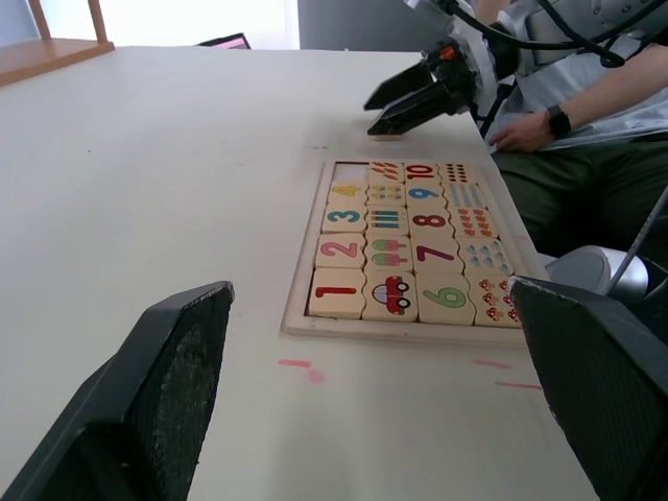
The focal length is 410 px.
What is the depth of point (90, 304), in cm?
21.5
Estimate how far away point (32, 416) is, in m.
0.164
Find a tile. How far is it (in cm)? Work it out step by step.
Position in the image: (337, 297)
Edges: (311, 291), (362, 294)
Apparent size = √((362 - 311)² + (294 - 291)²) = 51 px
True size ≈ 2.7 cm
Distance from the camera = focal length · true size / apparent size = 410 · 2.7 / 51 = 21.7 cm
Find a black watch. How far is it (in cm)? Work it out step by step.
Position in the image: (559, 124)
Edges: (553, 106), (564, 137)
Apparent size = √((564 - 553)² + (137 - 106)²) = 33 px
True size ≈ 7.3 cm
Distance from the camera = focal length · true size / apparent size = 410 · 7.3 / 33 = 90.7 cm
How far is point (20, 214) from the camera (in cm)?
28.6
